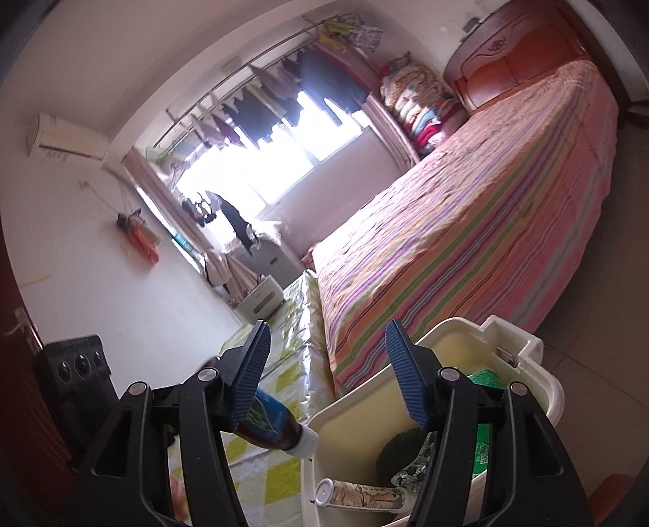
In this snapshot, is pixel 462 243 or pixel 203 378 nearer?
pixel 203 378

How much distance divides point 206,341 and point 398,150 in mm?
2771

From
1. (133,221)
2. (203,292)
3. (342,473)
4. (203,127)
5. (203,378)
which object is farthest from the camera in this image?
(203,127)

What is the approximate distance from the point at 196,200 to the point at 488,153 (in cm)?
212.5

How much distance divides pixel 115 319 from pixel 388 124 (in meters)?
3.048

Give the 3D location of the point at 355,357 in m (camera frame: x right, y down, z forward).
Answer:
(0.048, 0.150, 0.384)

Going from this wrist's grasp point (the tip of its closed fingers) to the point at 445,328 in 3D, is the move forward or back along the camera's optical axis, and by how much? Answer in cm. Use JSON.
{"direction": "forward", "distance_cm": 9.1}

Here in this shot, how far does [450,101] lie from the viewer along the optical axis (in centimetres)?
191.7

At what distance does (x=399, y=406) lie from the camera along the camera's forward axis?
218 millimetres

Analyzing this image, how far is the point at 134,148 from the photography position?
5.252 feet

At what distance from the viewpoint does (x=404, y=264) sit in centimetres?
42.0

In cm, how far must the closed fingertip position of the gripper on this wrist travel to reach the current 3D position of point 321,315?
53.4

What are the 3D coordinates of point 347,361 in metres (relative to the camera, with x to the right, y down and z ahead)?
(0.034, 0.157, 0.386)

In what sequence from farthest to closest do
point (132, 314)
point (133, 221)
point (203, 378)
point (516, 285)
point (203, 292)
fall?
point (203, 292) > point (133, 221) > point (132, 314) > point (516, 285) > point (203, 378)

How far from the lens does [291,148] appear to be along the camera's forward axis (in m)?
2.771

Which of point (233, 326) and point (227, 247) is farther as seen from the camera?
point (227, 247)

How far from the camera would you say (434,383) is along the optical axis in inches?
2.67

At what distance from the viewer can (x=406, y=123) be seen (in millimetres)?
2418

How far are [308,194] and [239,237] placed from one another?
1081 millimetres

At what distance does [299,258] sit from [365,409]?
2.670 m

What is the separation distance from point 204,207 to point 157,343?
1.363 m

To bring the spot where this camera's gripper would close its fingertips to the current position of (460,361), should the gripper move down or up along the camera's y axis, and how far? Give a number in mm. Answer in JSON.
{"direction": "down", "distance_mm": 60}

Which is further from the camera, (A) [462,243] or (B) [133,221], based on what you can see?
(B) [133,221]

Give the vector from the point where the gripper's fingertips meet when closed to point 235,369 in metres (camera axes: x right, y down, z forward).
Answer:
(-0.032, -0.001, -0.053)

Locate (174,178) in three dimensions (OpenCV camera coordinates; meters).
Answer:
(-1.456, -0.835, 1.968)

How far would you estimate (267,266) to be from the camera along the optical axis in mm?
2343

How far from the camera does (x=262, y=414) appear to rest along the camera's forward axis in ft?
0.393
